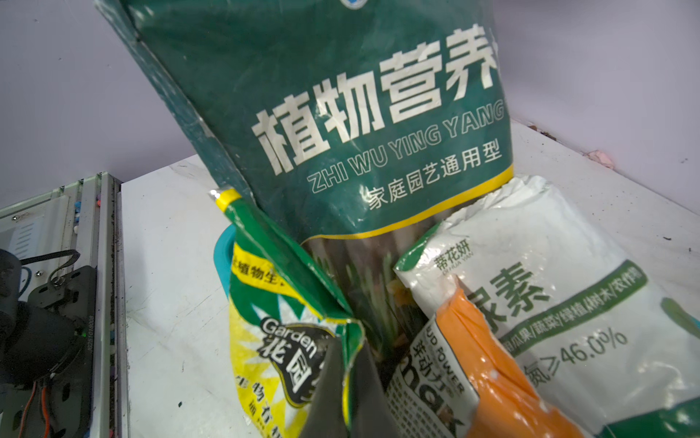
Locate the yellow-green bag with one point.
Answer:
[272, 342]

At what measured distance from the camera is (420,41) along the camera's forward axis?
0.126 metres

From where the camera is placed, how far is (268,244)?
0.085m

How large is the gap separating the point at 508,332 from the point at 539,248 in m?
0.046

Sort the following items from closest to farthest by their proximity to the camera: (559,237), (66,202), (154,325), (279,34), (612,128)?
(279,34) → (559,237) → (154,325) → (612,128) → (66,202)

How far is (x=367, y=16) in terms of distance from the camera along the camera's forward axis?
0.115 meters

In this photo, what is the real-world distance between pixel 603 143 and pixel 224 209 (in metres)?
0.565

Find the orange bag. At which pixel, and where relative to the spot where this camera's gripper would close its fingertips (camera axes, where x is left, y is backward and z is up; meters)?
(489,378), offset (-0.058, -0.004, -0.012)

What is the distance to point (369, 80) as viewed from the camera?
0.427ft

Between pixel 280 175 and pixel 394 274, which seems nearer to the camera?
pixel 280 175

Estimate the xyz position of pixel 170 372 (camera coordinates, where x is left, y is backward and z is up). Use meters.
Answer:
(0.190, -0.265, -0.161)

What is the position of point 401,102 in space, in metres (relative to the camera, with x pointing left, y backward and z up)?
(-0.031, -0.137, 0.058)

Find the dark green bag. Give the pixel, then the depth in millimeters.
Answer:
(360,125), 135 millimeters

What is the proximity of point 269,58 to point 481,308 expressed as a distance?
0.524 feet

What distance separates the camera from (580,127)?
0.414 meters

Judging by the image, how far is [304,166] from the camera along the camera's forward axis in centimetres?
13.9

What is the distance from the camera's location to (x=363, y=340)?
84mm

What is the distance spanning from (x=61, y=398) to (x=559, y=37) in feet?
2.555

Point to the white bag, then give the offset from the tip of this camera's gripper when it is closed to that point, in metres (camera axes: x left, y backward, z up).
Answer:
(549, 303), offset (-0.105, -0.032, 0.007)

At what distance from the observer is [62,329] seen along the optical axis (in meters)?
0.276

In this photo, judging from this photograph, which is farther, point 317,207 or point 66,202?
point 66,202
